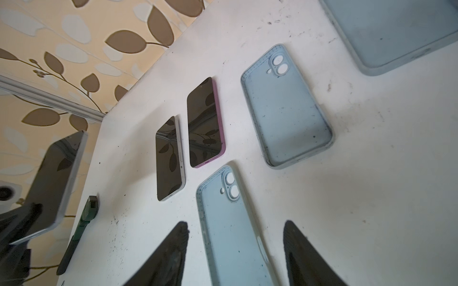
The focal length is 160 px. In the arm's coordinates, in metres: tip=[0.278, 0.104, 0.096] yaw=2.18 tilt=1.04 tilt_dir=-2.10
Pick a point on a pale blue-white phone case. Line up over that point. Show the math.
Pale blue-white phone case: pixel (294, 133)
Going straight down, the gripper lands at: (284, 225)
Gap right in the picture: about 0.026 m
Gap up in the picture: about 0.087 m
Picture right, in the arm's axes = (cos(yaw), sin(yaw)) = (cos(2.18), sin(2.18)) = (-0.572, 0.820)
Picture up, in the arm's axes = (-sin(yaw), cos(yaw)) = (-0.820, -0.572)
Move = gap right * picture right + gap up * picture up = 0.026 * (-0.572, 0.820) + 0.087 * (-0.820, -0.572) = (-0.086, -0.028) m
Goal = tip + move = (0.278, 0.104) + (-0.086, -0.028) = (0.192, 0.076) m
Length of the move = sqrt((-0.086)^2 + (-0.028)^2) = 0.090 m
Lined up already (within 0.02 m)? 0.090 >= 0.02, so no
